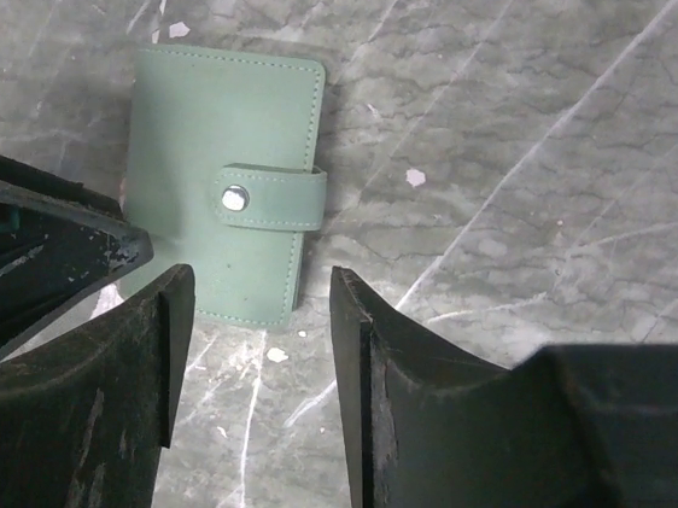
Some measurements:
The camera sees the sage-green card holder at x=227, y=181 at a depth of 20.4 cm.
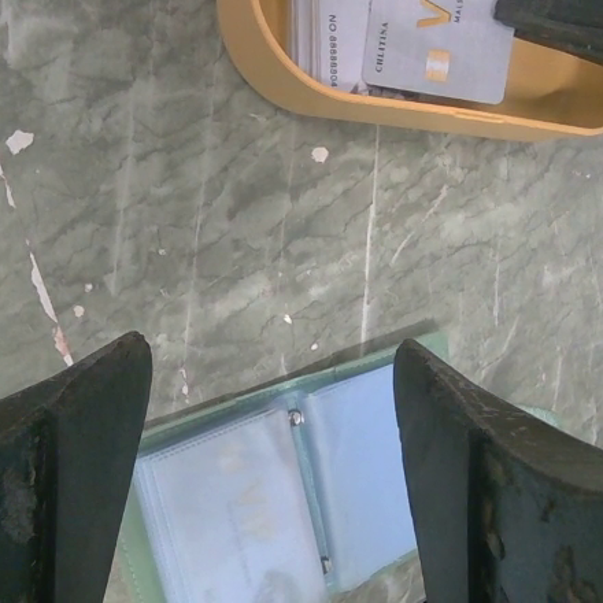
The camera sees the pale grey credit card at a depth of 21.9 cm.
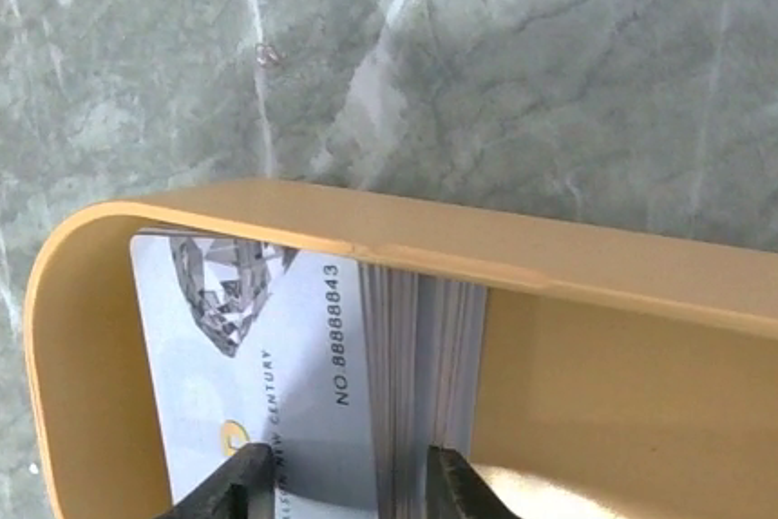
The camera sees the pale grey credit card at a depth of 13.9 cm.
